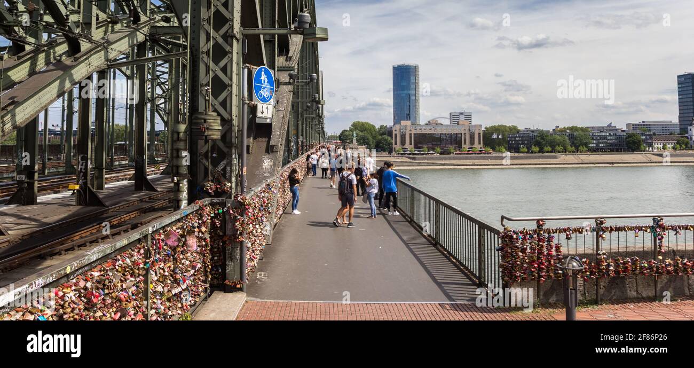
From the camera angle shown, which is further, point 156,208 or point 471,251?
point 156,208

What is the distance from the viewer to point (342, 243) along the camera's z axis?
980cm

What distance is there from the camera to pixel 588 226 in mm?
6922

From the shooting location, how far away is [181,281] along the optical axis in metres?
4.84

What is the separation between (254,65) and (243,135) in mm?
6454

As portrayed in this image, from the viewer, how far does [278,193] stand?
40.7ft

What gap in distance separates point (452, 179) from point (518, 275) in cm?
5988

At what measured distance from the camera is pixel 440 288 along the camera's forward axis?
7000mm

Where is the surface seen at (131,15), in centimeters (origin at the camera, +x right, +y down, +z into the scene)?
(-870, -677, 1902)

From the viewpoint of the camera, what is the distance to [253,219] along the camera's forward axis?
23.1 feet

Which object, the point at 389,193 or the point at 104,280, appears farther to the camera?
the point at 389,193

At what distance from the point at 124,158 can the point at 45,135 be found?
30.7m

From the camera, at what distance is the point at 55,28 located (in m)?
12.5

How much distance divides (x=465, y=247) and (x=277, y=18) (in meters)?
9.61

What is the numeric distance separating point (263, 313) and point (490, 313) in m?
2.86

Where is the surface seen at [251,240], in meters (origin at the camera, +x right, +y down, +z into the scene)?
(-1.42, 0.85, 7.05)

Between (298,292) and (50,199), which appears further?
(50,199)

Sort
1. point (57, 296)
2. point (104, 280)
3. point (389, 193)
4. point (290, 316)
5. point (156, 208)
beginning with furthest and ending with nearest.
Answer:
point (156, 208) → point (389, 193) → point (290, 316) → point (104, 280) → point (57, 296)

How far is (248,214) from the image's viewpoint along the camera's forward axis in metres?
6.59

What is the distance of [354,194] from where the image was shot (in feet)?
39.1

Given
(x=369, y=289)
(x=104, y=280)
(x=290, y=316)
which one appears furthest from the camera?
(x=369, y=289)

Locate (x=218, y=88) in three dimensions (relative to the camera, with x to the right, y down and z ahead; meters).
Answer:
(-1.81, -1.34, 6.62)

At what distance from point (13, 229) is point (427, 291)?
11482 mm
